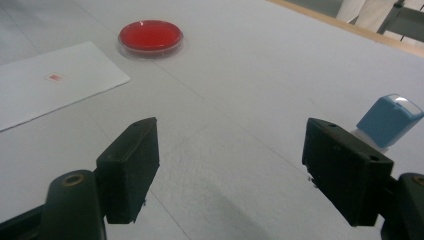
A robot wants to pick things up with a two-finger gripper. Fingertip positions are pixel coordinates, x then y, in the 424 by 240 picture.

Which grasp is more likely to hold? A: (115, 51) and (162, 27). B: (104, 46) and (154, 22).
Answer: A

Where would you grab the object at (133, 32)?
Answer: [[115, 45], [186, 40]]

